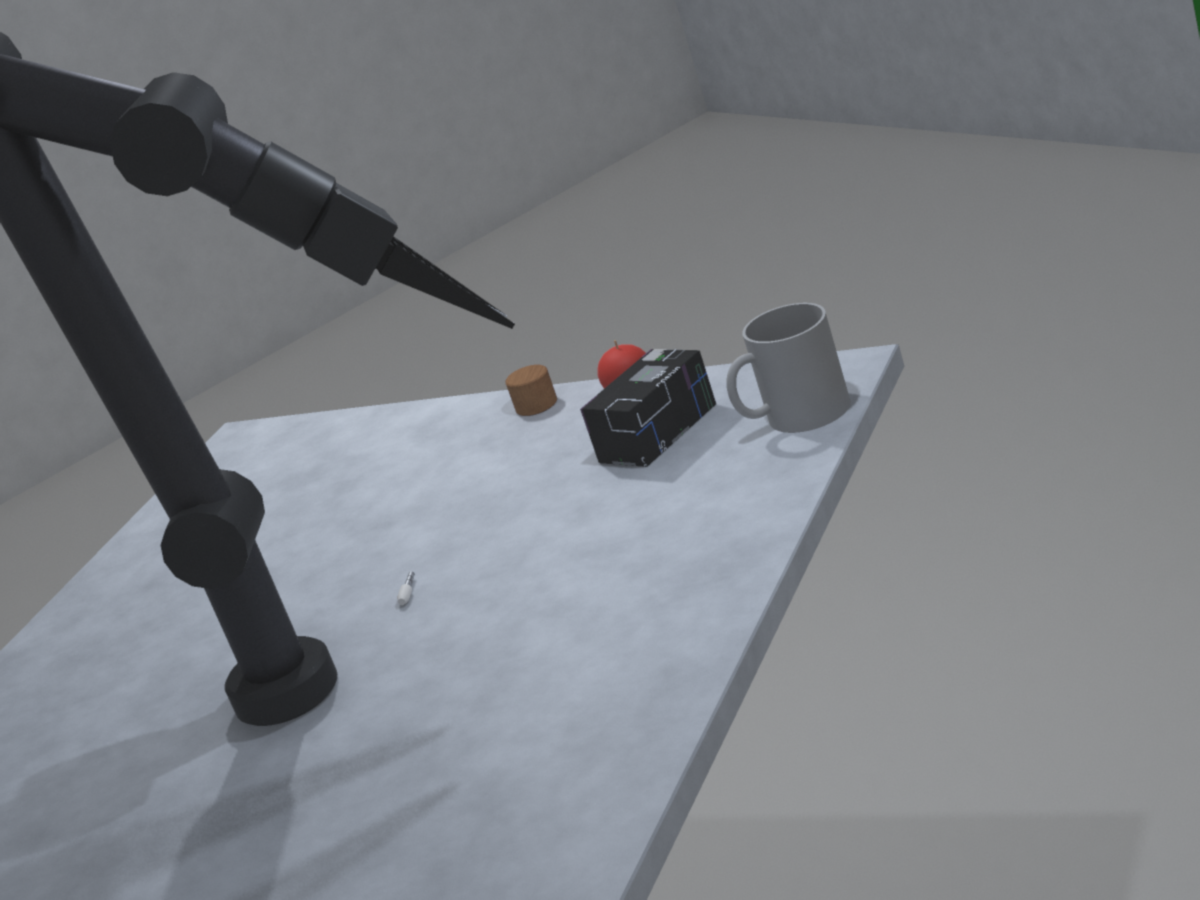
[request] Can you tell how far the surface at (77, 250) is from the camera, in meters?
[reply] 1.73 m.
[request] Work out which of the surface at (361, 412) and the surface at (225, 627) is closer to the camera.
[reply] The surface at (225, 627).
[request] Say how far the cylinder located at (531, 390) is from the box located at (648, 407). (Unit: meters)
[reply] 0.23 m.
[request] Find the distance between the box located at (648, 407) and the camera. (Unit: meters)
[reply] 2.13 m.
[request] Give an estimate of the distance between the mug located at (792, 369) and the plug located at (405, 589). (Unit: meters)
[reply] 0.44 m.
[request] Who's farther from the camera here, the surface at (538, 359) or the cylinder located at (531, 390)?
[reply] The surface at (538, 359).
